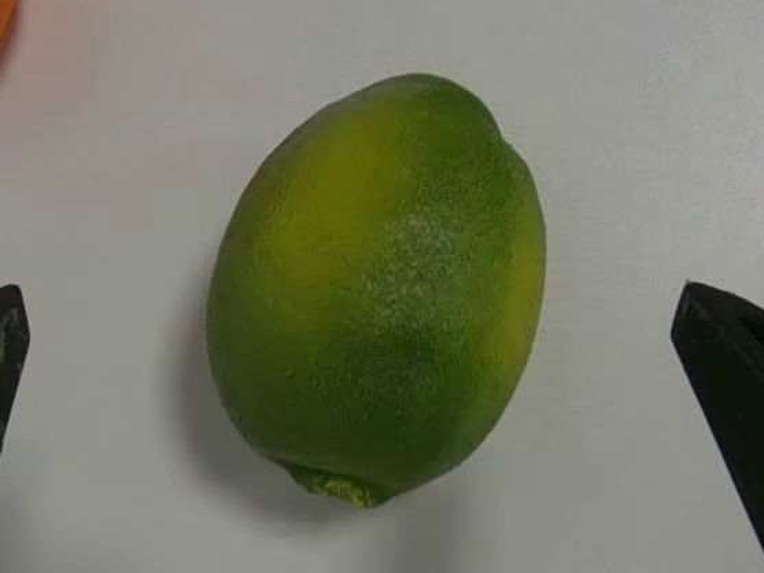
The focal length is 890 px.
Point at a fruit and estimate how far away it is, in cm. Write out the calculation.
Pixel: (373, 299)
Edges: (229, 223), (530, 348)
Span in pixels = sqrt((530 - 229)**2 + (348 - 223)**2) = 326 px
Real span ~ 6.1 cm
Depth = focal length * real span / span in pixels = 890 * 6.1 / 326 = 16.7 cm
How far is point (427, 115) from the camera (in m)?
0.165
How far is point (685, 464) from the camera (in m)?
0.200
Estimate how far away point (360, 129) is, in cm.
16.5
